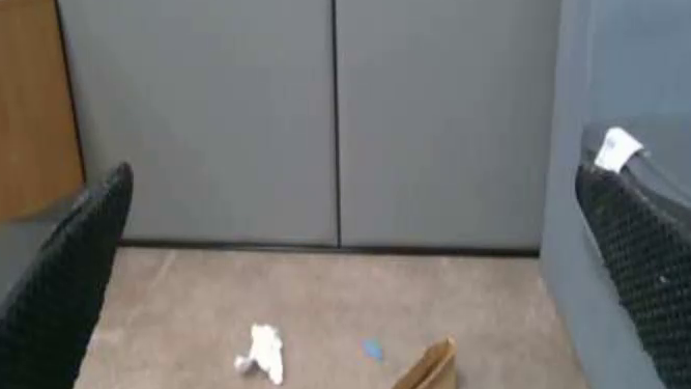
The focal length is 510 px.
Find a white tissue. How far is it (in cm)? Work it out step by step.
Pixel: (264, 354)
Opposite edges: (260, 367), (273, 326)
Size in the image = sqrt((273 - 260)**2 + (367 - 326)**2) = 43 px
True size ~ 7.0 cm
Depth = focal length * true size / size in the image = 510 * 7.0 / 43 = 83.0 cm
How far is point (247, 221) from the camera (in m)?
1.137
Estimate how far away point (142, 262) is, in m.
1.112
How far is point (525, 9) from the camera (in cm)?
89.7
